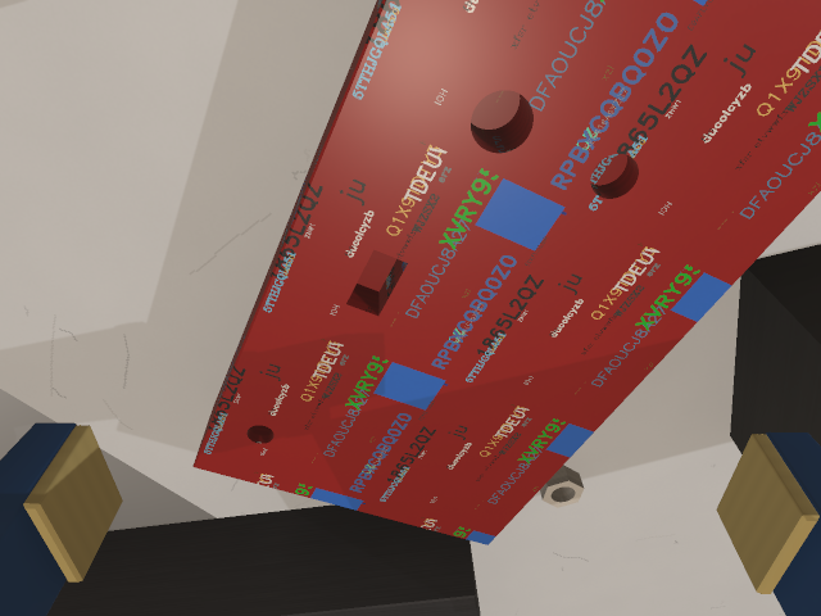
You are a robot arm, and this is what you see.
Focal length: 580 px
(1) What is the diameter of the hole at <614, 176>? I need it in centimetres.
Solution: 0.9 cm
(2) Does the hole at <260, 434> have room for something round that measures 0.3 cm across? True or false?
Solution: true
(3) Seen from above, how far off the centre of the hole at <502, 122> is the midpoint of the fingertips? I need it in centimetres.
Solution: 4.4 cm
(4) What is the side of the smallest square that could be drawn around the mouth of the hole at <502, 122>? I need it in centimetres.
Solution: 1.2 cm
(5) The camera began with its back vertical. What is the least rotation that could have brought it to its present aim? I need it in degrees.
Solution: 55°
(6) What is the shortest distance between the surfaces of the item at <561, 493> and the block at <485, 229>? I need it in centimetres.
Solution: 1.7 cm
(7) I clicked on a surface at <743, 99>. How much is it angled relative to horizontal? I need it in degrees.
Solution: 0°
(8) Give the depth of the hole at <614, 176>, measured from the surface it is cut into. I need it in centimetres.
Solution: 0.7 cm
